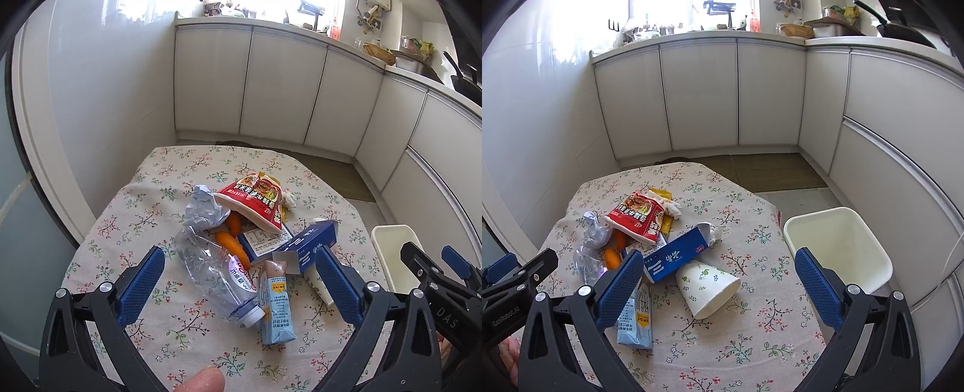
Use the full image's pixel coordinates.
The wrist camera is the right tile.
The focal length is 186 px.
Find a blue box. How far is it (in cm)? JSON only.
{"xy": [675, 256], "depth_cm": 26.0}
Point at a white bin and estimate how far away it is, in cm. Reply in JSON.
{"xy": [840, 241], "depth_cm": 42.2}
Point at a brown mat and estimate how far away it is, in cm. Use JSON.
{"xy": [770, 171], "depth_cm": 100.5}
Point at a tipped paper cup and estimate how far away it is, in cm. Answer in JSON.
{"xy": [705, 286], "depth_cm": 24.0}
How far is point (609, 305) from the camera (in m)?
0.062
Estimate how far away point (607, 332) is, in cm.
20.0
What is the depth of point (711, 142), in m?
1.069
